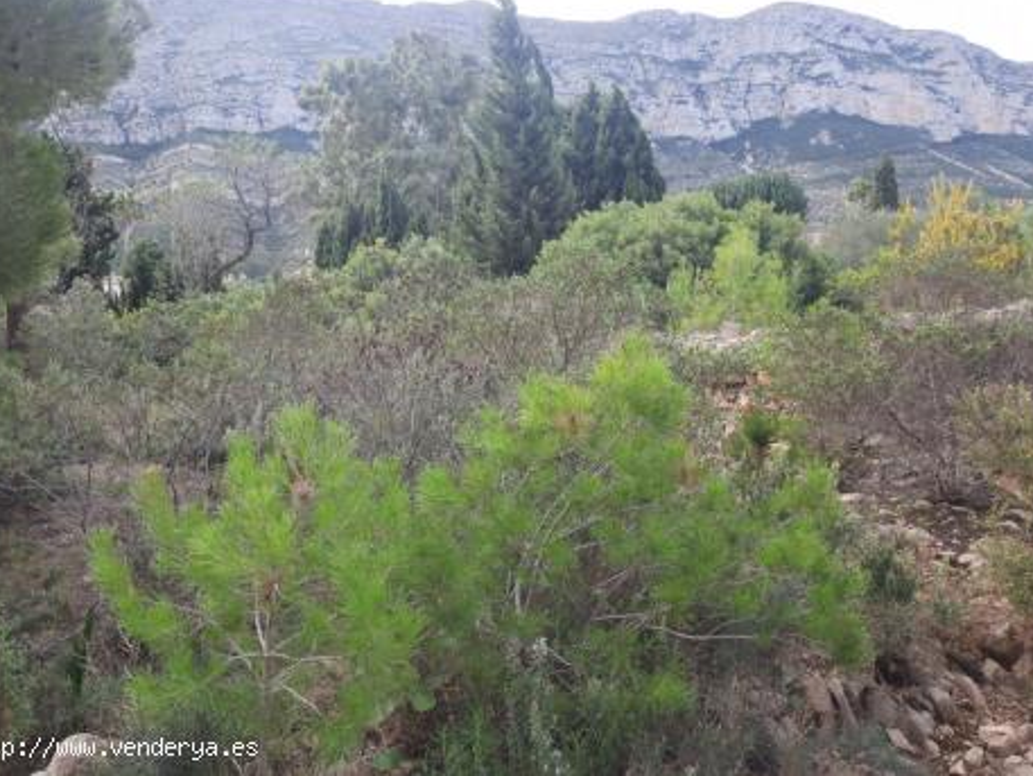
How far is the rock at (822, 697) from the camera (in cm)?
315.8
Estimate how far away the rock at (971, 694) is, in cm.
355.6
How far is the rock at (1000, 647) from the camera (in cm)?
379.1
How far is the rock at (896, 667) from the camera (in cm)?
354.3
